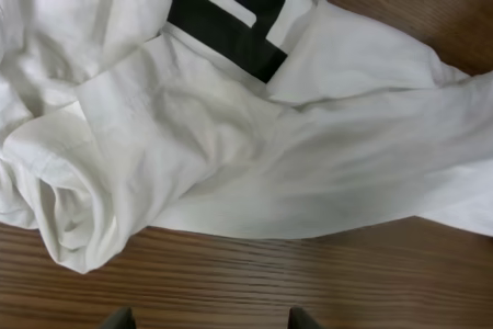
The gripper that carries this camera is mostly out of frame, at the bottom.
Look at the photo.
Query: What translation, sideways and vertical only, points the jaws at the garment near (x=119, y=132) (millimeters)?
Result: 43 mm left and 27 mm up
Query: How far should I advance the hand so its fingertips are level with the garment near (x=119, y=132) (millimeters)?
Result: 90 mm
